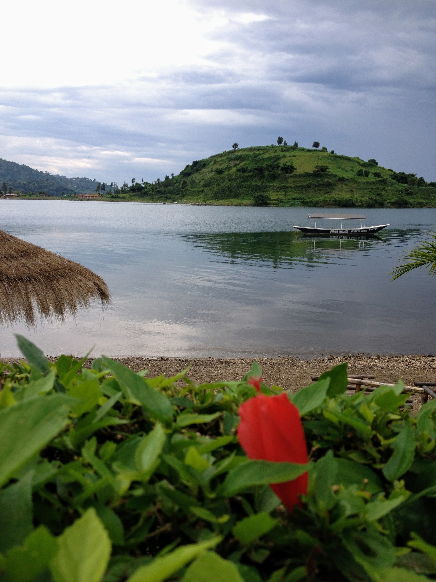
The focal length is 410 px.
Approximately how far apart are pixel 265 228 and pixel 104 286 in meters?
63.6

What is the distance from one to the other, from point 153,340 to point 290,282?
1447 cm

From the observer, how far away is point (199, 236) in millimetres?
58250

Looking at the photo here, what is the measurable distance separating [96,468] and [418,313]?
22.2m

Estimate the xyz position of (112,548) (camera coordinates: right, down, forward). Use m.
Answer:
(-0.16, 0.38, 0.60)

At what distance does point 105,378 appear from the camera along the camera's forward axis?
4.63 feet

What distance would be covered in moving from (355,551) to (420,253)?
7.54m

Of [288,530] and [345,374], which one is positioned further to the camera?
[345,374]

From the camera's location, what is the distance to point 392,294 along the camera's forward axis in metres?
24.6

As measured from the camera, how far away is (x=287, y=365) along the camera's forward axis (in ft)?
38.7

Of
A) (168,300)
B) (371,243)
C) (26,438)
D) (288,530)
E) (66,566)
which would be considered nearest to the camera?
(66,566)

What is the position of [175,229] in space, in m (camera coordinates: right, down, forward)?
(-7.24, -10.30, 68.94)

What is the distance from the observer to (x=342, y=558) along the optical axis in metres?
0.59

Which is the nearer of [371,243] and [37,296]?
[37,296]

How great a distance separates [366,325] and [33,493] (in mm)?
18323

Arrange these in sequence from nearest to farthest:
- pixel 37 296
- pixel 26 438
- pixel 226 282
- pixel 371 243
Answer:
pixel 26 438 < pixel 37 296 < pixel 226 282 < pixel 371 243

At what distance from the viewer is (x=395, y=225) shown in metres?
75.1

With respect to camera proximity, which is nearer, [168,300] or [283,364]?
[283,364]

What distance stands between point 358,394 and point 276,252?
138 feet

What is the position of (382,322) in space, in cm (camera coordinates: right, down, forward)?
(742, 140, 1844)

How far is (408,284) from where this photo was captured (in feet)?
92.8

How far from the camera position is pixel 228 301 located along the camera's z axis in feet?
70.3

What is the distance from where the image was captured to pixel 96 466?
0.66m
